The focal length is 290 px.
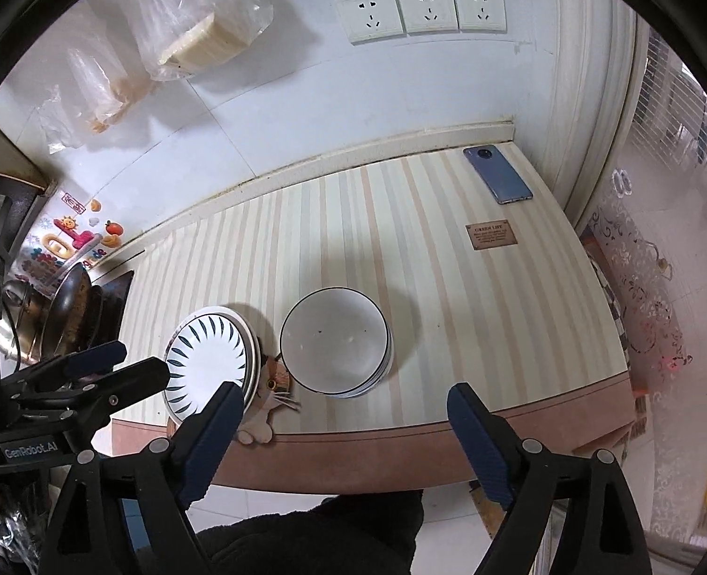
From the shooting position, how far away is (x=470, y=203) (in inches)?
17.42

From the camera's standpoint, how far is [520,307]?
347mm

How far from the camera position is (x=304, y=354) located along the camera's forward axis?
318mm

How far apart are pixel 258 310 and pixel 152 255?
433 mm

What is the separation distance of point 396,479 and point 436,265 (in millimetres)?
294

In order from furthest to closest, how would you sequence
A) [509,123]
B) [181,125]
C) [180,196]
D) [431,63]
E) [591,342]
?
[180,196], [509,123], [181,125], [431,63], [591,342]

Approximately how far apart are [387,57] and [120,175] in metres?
0.58

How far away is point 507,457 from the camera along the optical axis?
63 mm

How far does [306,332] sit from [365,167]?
37.0 cm

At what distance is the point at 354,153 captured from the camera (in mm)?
525

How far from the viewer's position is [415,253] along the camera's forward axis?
0.43m

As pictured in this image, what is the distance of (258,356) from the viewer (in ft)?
1.24

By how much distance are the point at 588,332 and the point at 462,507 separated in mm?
898

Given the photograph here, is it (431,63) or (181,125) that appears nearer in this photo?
(431,63)

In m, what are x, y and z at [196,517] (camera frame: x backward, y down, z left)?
(-0.946, 1.138, 0.783)

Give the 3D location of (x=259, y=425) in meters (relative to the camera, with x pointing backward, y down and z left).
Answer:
(-0.362, 0.195, 0.133)

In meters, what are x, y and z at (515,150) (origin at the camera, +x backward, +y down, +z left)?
(-0.476, -0.282, -0.327)

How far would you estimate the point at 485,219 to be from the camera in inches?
16.59

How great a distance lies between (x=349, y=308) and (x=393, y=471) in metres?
0.20

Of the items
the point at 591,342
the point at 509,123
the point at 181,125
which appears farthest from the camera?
the point at 509,123

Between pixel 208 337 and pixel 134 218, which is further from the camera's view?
pixel 134 218

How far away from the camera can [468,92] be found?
413 millimetres

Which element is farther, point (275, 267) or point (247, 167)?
point (247, 167)
